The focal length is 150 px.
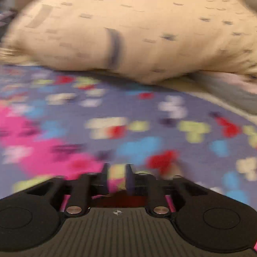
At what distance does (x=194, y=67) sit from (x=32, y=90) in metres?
0.581

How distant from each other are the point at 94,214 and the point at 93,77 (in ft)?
1.712

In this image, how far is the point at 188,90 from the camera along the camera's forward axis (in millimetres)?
428

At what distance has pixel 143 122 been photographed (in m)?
0.350

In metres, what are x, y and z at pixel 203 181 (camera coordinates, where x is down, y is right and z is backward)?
(0.097, 0.142, -0.240)

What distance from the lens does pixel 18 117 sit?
0.381m

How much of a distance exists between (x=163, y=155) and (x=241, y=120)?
28.3cm

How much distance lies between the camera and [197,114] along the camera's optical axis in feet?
1.181

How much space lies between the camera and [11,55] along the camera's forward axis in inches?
27.80

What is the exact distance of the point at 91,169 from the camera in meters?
0.269

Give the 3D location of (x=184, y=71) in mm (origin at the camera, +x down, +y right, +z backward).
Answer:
(-159, 156, -370)

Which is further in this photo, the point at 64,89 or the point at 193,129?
the point at 64,89

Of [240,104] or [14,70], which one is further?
[14,70]

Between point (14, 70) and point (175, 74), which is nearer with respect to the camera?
point (175, 74)

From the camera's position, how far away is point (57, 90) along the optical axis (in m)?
0.473

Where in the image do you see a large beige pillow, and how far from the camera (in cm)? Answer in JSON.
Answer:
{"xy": [129, 39], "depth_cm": 31.9}

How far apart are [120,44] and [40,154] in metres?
0.326

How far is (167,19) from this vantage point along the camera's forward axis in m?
0.289
